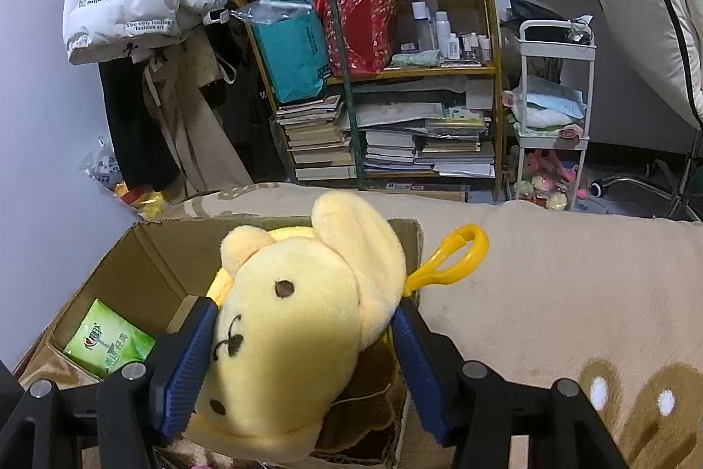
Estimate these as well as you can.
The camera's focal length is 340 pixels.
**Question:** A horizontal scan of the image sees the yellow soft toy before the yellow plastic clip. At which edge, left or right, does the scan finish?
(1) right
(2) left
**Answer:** 1

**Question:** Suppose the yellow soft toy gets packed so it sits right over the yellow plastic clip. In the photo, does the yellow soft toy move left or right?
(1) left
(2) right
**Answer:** 2

